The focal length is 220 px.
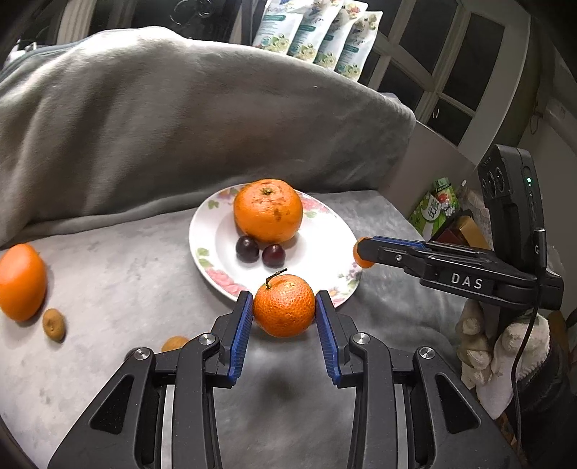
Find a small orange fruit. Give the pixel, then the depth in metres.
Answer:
[361, 260], 0.185 metres

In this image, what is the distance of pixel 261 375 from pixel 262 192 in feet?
0.538

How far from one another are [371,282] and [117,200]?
0.317 meters

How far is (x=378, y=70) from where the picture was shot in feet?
3.220

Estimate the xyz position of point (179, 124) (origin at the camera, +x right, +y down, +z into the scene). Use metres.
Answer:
(-0.102, -0.111, 0.175)

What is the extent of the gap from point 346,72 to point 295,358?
547mm

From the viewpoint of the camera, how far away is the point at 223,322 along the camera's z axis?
91mm

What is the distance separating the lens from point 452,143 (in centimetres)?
131.8

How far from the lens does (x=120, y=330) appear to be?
0.134 meters

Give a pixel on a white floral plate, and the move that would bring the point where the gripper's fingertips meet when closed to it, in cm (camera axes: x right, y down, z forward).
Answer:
(317, 259), offset (3.8, -1.3, 11.5)

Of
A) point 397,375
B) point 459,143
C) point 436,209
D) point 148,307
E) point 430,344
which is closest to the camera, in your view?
point 397,375

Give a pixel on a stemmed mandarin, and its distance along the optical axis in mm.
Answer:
(284, 306), 108 mm

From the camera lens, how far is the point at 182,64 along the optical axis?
0.441ft

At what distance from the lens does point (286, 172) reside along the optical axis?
1.003ft

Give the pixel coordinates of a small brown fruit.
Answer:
[54, 325]

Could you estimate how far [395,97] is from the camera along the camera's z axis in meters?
0.345

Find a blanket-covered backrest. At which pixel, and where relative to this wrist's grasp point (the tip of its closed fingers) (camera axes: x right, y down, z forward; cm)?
[180, 118], offset (-9.8, -15.0, 4.1)

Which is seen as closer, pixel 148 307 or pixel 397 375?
pixel 397 375

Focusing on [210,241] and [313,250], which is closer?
[210,241]

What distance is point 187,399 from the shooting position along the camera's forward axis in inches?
1.86

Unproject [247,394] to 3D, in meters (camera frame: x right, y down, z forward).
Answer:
(-0.027, 0.115, 0.135)

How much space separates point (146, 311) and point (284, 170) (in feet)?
0.803
